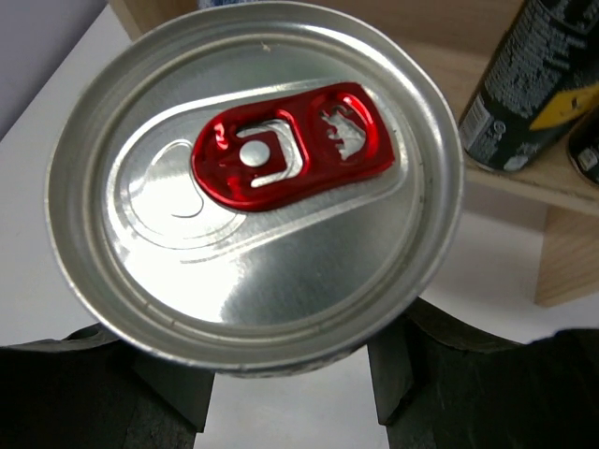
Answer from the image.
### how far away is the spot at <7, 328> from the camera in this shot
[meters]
0.434 m

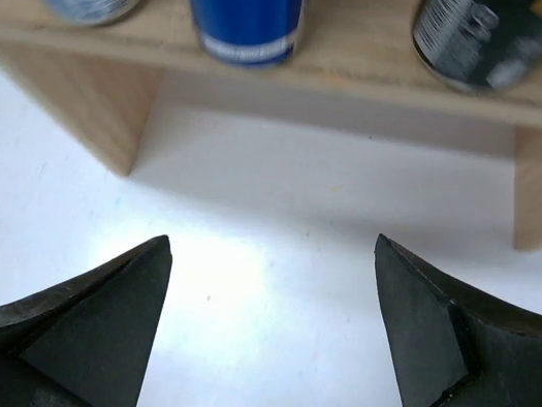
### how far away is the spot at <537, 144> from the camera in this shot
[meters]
0.348 m

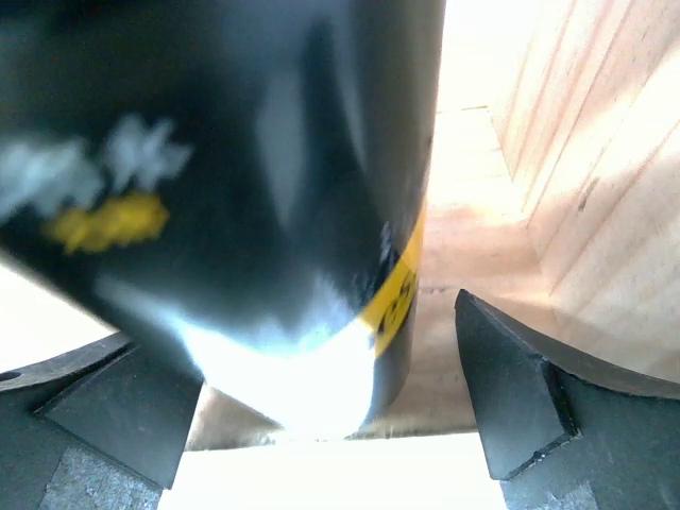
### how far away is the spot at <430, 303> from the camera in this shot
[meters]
0.152 m

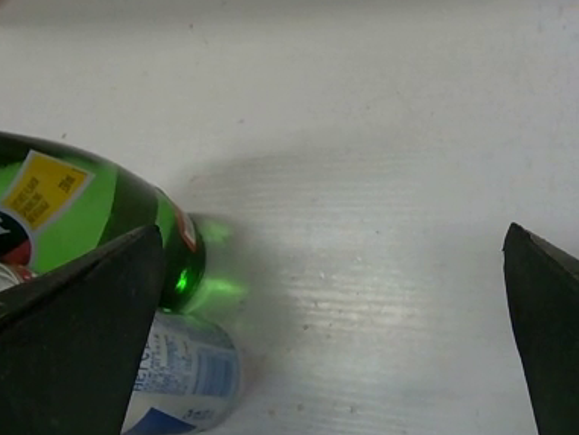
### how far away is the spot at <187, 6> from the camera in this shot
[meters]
0.382 m

